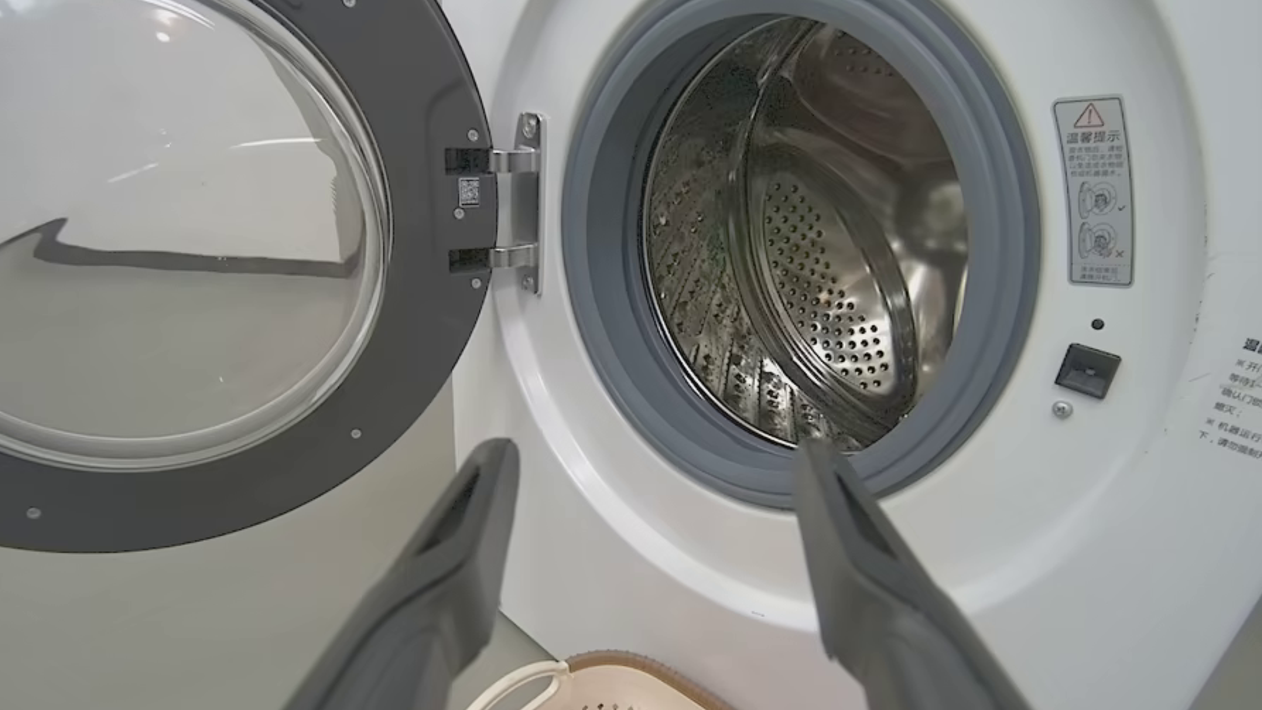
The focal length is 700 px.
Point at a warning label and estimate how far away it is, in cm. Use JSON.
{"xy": [1088, 119], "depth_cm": 29.5}
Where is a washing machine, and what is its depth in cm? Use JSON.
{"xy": [1012, 70], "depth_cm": 31.0}
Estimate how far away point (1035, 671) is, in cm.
35.2
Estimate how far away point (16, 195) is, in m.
0.357
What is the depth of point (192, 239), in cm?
41.3
